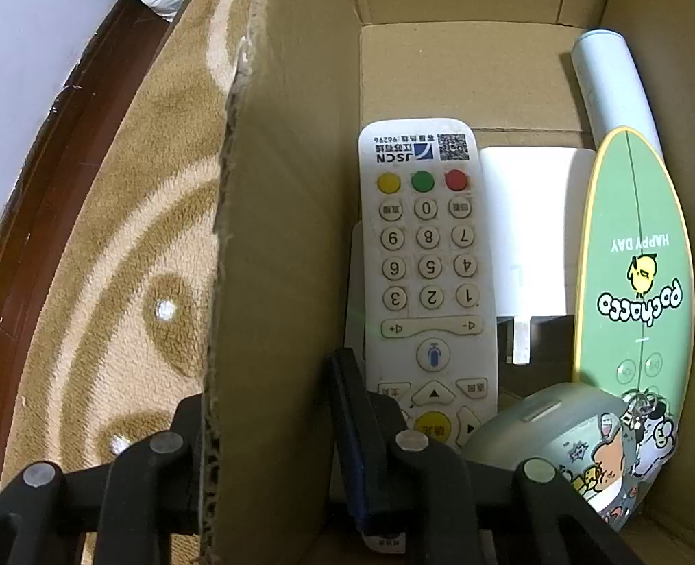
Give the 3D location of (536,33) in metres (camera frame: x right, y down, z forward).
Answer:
(0.104, -0.125, 0.176)

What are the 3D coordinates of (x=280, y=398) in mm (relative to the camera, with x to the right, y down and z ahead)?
(-14, 26, 91)

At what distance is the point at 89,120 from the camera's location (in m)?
0.847

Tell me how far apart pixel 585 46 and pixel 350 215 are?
133mm

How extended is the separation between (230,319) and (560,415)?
89mm

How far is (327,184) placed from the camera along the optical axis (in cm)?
12.3

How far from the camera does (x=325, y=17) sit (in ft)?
0.415

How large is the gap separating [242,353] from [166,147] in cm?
20.0

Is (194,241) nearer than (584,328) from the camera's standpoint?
No

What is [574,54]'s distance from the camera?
0.506ft

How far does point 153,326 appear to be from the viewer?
198 mm

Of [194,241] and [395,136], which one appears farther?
[194,241]

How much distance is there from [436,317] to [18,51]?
101.1 cm

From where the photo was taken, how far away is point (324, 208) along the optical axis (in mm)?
119

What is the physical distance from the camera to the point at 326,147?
0.123 meters

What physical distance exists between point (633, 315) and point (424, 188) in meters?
0.083

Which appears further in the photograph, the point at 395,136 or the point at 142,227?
the point at 142,227

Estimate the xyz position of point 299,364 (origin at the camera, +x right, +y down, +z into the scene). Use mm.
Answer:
(-11, 20, 102)

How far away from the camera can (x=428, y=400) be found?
12.5cm

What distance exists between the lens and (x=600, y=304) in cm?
11.7

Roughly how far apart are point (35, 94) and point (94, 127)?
180 mm

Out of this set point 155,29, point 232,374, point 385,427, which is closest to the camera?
point 232,374

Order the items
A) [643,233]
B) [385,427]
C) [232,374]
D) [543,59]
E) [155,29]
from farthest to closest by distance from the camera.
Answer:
1. [155,29]
2. [543,59]
3. [643,233]
4. [385,427]
5. [232,374]
